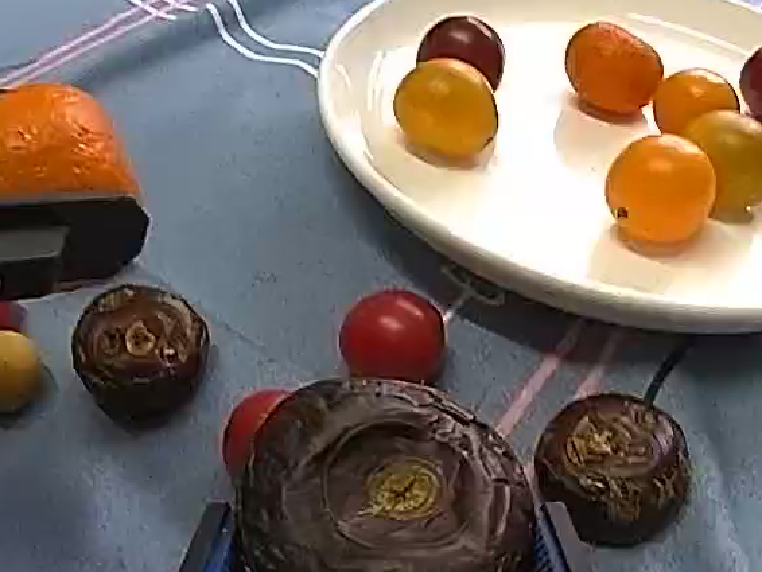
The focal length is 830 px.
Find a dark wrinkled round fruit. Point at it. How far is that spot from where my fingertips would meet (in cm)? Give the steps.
Where the fingertips would meet: pixel (396, 544), depth ≈ 12.9 cm
Dark wrinkled round fruit: pixel (380, 508), depth ≈ 11.1 cm
Forward = object depth - fingertip depth = 11.1 - 12.9 = -1.8 cm
Right of the fingertips ≈ -0.2 cm
Down from the fingertips ≈ -1.1 cm
Total distance = √(forward² + right² + down²) = √((-1.8)² + (-0.2)² + (-1.1)²) = 2.1 cm
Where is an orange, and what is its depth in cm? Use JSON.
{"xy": [43, 137], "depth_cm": 15.0}
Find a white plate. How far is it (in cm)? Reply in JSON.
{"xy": [521, 217], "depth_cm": 29.8}
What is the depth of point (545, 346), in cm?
26.2
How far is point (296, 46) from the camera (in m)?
0.400
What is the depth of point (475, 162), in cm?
32.1
